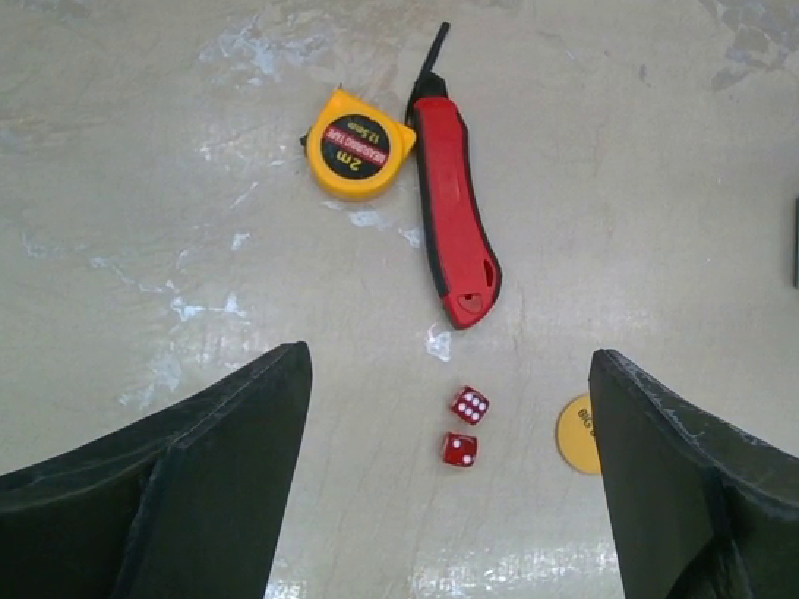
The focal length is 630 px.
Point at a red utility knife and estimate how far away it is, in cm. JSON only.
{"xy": [466, 271], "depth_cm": 37.3}
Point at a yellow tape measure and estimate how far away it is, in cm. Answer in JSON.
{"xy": [357, 144], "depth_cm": 37.2}
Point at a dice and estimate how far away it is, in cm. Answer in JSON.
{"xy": [470, 404], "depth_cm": 37.0}
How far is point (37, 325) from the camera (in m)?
0.344
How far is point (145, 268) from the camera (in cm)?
35.9
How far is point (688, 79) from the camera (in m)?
0.447
